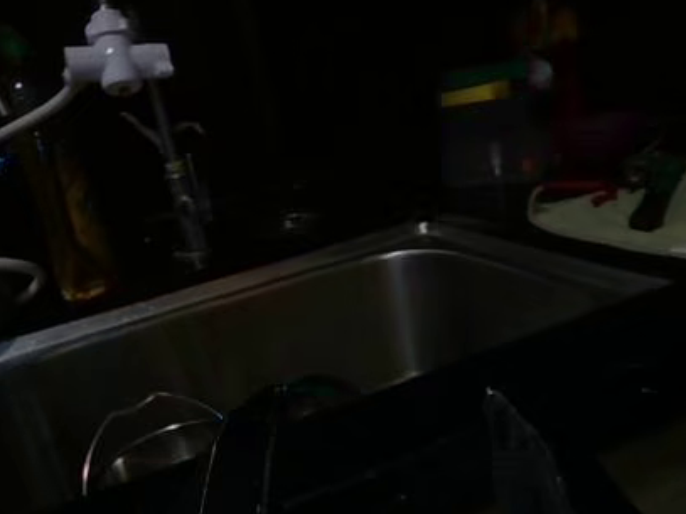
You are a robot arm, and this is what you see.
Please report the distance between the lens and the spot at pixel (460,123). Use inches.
33.5 inches
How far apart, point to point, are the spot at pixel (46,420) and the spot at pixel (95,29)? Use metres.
0.352 metres
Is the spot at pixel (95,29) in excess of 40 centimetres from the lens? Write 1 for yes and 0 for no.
1
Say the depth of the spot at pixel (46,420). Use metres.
0.627 metres
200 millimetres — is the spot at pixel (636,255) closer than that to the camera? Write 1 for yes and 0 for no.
0
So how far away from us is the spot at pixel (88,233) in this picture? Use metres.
0.689 metres
